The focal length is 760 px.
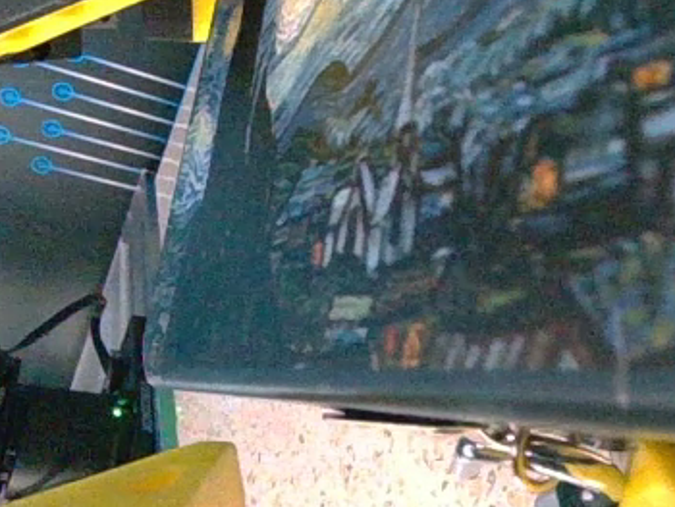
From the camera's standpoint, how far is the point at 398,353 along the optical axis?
63mm

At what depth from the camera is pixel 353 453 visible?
0.738 ft

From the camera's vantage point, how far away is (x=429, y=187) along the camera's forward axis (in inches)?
2.52

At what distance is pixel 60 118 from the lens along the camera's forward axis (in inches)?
27.03

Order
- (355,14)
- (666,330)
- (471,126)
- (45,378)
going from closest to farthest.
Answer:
(666,330) → (471,126) → (355,14) → (45,378)

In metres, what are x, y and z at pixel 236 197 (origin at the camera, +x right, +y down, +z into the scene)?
(-0.015, -0.009, 0.116)

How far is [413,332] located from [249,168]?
58 mm

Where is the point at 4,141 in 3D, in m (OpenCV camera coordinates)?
(-0.290, -0.099, 0.686)

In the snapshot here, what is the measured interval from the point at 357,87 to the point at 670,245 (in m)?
0.05

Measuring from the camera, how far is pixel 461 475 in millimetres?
175

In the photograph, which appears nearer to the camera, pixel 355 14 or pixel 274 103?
pixel 355 14

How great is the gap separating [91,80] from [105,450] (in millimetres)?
361

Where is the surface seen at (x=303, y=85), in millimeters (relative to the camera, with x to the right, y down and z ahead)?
(-4, -22, 99)

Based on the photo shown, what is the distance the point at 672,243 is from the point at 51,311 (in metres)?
0.80

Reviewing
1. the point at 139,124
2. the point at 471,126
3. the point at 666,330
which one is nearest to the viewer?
the point at 666,330

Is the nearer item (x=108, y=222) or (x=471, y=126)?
(x=471, y=126)

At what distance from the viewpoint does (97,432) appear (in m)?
0.45

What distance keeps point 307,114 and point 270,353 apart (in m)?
0.03

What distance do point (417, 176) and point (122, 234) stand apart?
2.363ft

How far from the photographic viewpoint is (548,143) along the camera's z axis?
51 mm

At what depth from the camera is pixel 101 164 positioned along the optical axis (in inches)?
28.25

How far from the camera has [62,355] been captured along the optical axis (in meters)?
0.80

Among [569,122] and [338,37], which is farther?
[338,37]
